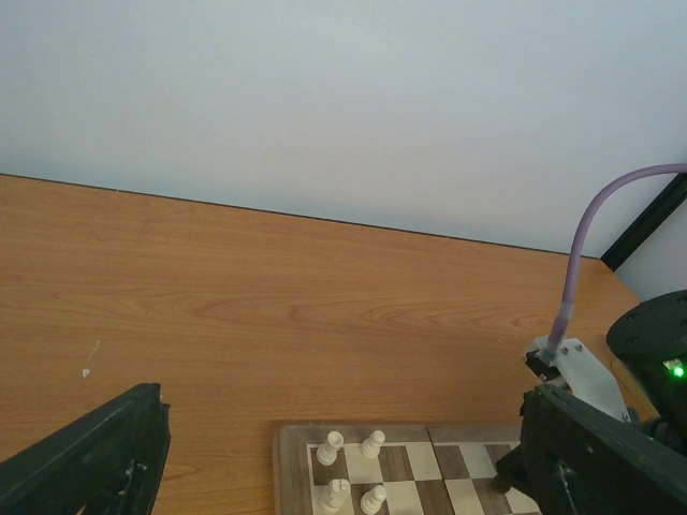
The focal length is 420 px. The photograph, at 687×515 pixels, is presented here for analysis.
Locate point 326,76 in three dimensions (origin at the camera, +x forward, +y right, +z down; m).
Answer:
(0.546, -0.017, -0.238)

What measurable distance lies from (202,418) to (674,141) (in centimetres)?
86.7

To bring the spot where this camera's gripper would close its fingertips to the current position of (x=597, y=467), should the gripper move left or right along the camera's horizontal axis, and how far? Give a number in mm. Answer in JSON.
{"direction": "right", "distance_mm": 41}

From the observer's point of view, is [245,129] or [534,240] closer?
[245,129]

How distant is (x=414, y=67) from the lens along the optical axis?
55.9 centimetres

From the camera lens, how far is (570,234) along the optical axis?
84.0 centimetres

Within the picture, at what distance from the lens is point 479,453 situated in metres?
0.398

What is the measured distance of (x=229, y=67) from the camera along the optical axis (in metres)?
0.516

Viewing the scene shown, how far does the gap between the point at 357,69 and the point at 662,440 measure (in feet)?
1.625

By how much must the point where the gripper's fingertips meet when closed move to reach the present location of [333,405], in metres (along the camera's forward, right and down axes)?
(0.324, -0.008, 0.111)

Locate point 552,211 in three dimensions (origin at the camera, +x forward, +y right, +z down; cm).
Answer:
(78.9, 40.1, -8.9)

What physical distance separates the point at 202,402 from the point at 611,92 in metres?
0.717

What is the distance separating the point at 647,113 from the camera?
2.230 feet

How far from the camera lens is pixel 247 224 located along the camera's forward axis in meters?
0.595

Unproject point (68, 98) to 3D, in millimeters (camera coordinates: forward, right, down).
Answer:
(506, -331, -196)

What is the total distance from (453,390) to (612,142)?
531 millimetres

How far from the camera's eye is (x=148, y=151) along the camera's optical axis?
569 mm

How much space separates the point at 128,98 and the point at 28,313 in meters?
0.284

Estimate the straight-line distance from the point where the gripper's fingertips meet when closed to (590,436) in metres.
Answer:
0.048

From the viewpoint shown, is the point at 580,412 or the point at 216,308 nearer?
the point at 580,412

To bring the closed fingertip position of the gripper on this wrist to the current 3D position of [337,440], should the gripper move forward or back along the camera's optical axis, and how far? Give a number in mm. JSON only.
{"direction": "forward", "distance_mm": 239}

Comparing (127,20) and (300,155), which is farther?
(300,155)

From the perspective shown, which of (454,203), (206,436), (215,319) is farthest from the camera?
(454,203)

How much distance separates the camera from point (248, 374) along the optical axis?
41.5 cm

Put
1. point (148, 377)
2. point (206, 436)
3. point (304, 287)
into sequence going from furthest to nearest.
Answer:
point (304, 287) > point (148, 377) > point (206, 436)

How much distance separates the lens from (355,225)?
0.678 m

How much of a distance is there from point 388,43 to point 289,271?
1.045ft
